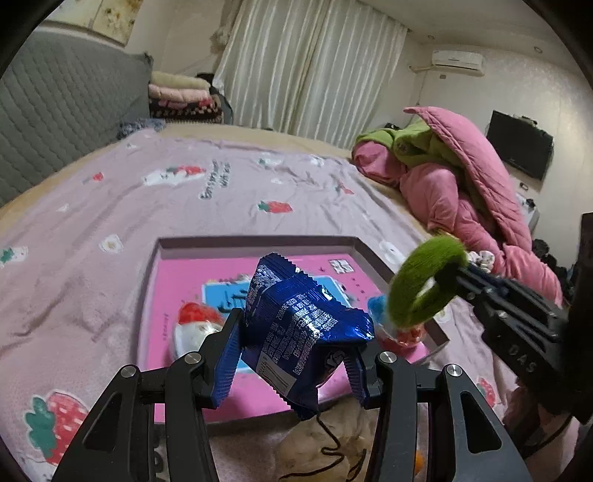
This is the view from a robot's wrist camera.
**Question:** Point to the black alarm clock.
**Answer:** This photo doesn't show any black alarm clock.

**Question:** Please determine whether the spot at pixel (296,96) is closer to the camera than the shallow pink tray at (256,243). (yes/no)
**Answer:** no

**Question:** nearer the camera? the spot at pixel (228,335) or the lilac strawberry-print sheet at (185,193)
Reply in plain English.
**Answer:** Measured from the camera, the closer of the spot at pixel (228,335) and the lilac strawberry-print sheet at (185,193) is the spot at pixel (228,335).

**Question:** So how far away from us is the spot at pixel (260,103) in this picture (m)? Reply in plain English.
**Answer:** The depth at the spot at pixel (260,103) is 2.257m.

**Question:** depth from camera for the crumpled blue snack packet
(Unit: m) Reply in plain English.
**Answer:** In camera coordinates, the crumpled blue snack packet has a depth of 0.086m.

